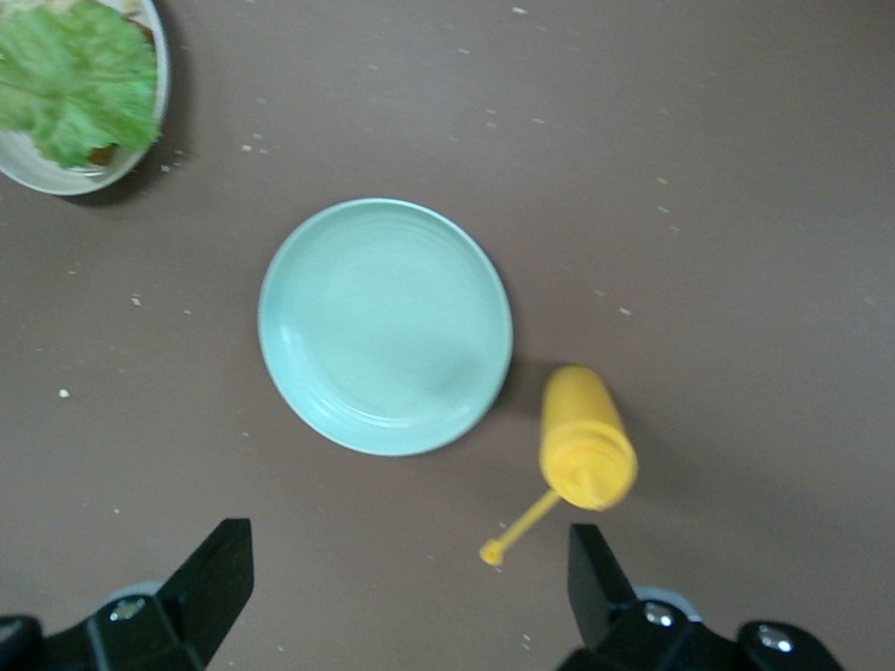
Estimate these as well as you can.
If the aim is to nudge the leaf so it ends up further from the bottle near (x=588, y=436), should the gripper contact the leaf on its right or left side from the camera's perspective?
right

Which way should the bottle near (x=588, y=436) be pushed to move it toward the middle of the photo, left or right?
left

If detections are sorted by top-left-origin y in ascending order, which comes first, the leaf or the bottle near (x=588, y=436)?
the leaf

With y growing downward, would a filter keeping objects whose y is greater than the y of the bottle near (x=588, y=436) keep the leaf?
no

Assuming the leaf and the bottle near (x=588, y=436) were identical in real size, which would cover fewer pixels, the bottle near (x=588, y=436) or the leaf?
the leaf

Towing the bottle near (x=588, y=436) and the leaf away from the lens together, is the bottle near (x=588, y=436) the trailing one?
yes

